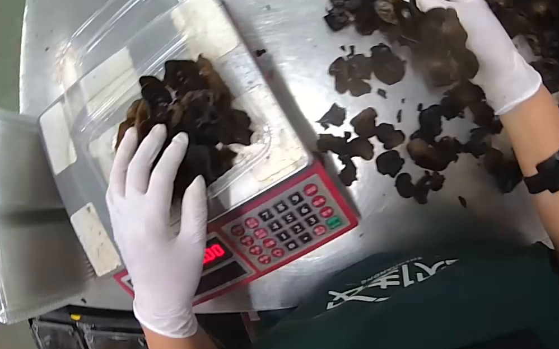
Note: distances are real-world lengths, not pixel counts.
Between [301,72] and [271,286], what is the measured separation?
0.926 feet

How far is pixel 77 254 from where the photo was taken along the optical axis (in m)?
0.426

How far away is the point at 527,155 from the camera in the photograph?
0.280 metres

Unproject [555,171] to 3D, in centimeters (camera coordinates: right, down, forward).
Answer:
(26.2, 1.2, 25.4)

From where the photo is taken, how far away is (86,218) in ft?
1.196

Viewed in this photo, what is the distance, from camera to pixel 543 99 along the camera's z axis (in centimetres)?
25.3

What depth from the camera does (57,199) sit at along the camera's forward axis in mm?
376

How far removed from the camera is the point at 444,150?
0.367 m

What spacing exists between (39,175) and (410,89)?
48.5 centimetres

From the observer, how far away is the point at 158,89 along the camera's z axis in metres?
0.297

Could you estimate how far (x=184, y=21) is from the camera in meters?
0.321

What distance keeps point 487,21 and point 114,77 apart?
1.295ft

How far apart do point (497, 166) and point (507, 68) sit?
161mm

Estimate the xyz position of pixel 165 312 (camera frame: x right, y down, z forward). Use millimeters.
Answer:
(-98, 122, 268)

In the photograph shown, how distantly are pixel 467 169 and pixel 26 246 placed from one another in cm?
55.5

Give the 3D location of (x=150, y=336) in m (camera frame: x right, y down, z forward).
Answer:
(-0.126, 0.164, 0.295)

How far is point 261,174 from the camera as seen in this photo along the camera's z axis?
32.2 centimetres

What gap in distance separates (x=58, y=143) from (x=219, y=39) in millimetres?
247
